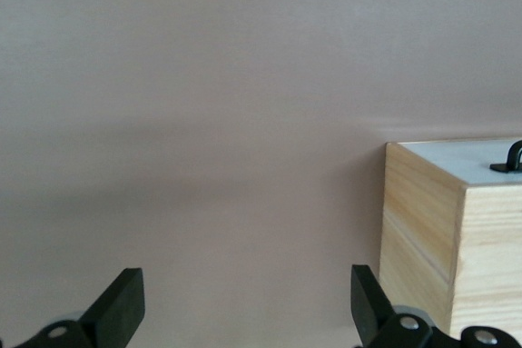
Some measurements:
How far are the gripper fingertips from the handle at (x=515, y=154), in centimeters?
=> 36.6 cm in a straight line.
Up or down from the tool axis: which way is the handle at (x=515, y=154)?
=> It's up.
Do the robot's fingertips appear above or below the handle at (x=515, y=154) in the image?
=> The robot's fingertips appear below the handle at (x=515, y=154) in the image.
